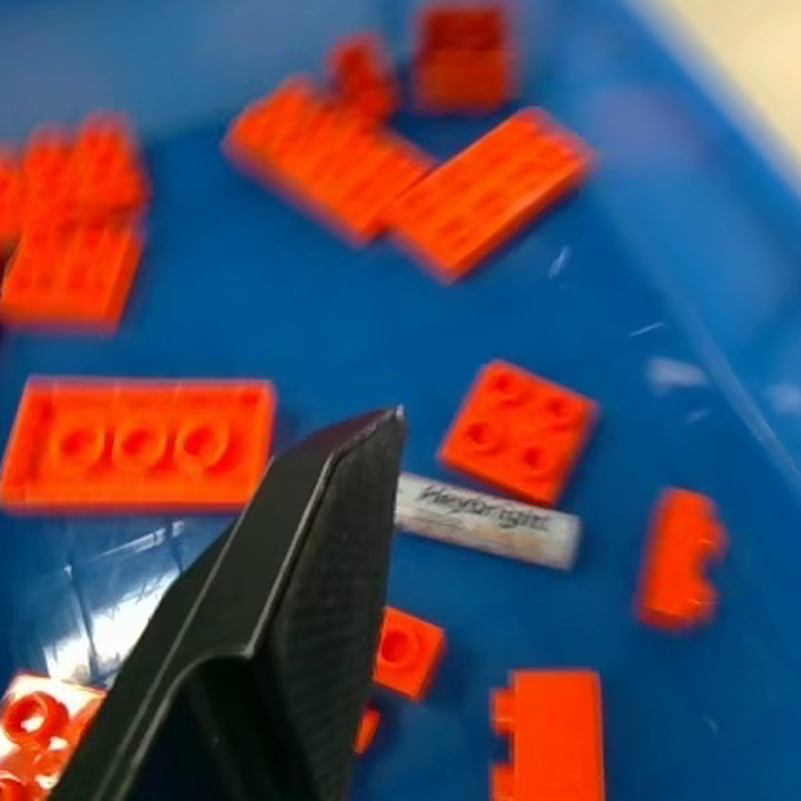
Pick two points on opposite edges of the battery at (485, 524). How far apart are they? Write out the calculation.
True span ≈ 1.4 cm
Edges: (479, 552), (493, 497)
Span in the image = sqrt((493 - 479)^2 + (552 - 497)^2) = 57 px
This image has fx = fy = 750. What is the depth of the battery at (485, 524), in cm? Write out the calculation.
Distance from the camera = focal length * true span / span in the image = 750 * 1.4 / 57 = 18.4 cm
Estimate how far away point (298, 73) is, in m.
0.251
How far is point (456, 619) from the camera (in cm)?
17.6
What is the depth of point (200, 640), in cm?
5.8
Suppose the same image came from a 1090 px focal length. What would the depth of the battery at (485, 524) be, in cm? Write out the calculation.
Distance from the camera = focal length * true span / span in the image = 1090 * 1.4 / 57 = 26.8 cm
